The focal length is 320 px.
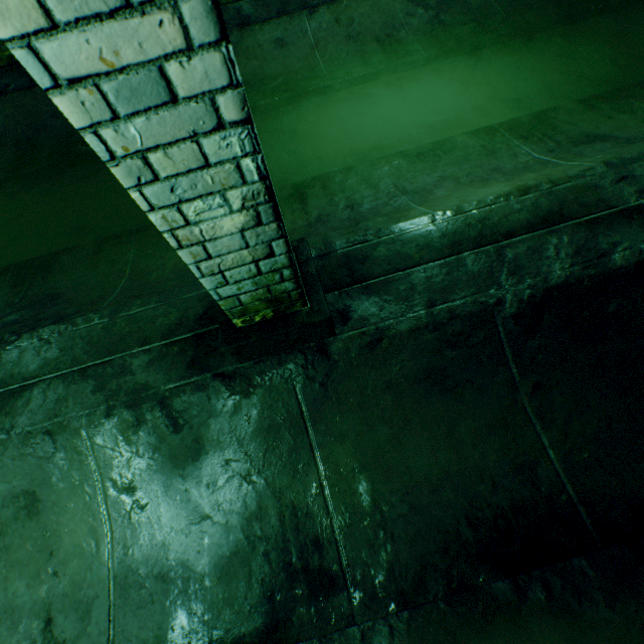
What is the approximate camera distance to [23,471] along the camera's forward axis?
187 cm

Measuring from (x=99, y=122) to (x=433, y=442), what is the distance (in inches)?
78.3

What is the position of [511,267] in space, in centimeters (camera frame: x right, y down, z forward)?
(119, -34, 201)

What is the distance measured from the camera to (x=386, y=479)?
181 cm

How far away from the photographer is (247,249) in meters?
1.32

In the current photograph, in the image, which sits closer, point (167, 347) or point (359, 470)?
point (359, 470)

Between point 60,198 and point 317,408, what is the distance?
13.7 feet

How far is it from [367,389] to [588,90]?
14.0 ft

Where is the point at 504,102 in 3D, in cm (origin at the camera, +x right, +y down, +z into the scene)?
(205, -247, 362)

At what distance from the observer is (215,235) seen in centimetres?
122

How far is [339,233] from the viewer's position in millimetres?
2461

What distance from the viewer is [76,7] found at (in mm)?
646

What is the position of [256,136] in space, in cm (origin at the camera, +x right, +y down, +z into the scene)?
(-19, -55, 95)

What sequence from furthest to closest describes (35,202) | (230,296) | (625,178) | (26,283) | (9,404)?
1. (35,202)
2. (26,283)
3. (625,178)
4. (9,404)
5. (230,296)

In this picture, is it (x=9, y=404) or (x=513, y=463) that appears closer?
(x=513, y=463)

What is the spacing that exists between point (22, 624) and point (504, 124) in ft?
17.1

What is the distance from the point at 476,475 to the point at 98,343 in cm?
248

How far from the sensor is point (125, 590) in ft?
5.70

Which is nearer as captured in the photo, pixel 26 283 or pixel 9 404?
pixel 9 404

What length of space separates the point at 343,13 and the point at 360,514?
19.4 ft

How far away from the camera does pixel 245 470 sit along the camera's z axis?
73.4 inches

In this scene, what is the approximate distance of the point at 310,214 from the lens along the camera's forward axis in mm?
2900

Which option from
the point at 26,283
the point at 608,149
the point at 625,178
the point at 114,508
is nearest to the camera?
the point at 114,508
